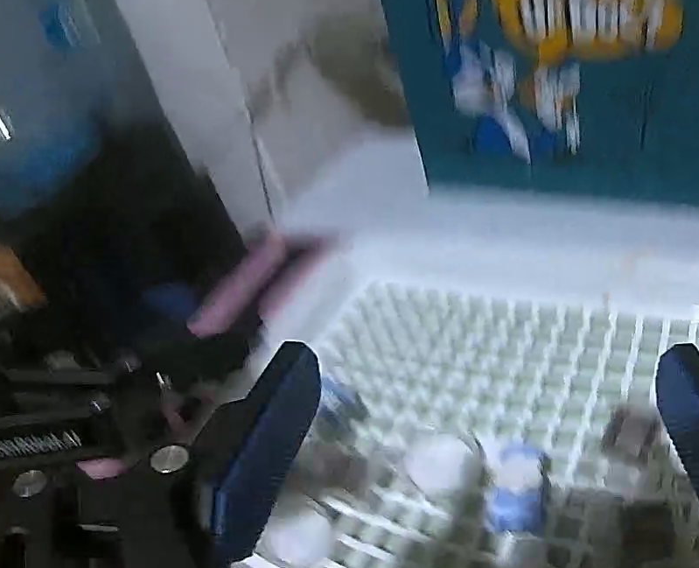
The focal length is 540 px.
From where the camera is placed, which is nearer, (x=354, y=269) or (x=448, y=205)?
(x=354, y=269)

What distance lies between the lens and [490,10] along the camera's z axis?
0.364 metres

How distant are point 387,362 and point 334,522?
111 mm

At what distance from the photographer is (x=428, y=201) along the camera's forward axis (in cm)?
48.5

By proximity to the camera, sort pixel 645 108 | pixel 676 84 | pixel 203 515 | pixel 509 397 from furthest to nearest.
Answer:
1. pixel 645 108
2. pixel 676 84
3. pixel 509 397
4. pixel 203 515

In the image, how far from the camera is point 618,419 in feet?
0.733

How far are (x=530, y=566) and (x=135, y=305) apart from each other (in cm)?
48.1

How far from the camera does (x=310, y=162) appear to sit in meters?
0.619

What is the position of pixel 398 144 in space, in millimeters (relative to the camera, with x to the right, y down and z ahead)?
(54, -160, 604)

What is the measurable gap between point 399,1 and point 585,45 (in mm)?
155

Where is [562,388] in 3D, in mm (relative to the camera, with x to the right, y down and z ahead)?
(111, 59, 270)

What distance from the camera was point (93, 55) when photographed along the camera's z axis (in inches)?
18.66

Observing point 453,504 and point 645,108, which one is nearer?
point 453,504

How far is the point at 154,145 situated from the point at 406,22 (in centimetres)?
31.4

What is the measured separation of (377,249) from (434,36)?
0.181 metres

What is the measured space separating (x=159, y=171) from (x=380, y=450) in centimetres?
42.0

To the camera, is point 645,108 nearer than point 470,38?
Yes

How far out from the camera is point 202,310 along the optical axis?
47.2 cm

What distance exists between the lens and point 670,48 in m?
0.292

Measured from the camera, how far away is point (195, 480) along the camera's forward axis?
0.272ft

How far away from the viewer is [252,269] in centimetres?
49.4

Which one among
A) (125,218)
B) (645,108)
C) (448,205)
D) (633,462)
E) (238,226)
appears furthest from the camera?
(238,226)

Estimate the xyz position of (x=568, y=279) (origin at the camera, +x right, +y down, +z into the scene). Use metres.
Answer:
(0.133, -0.001, 0.310)
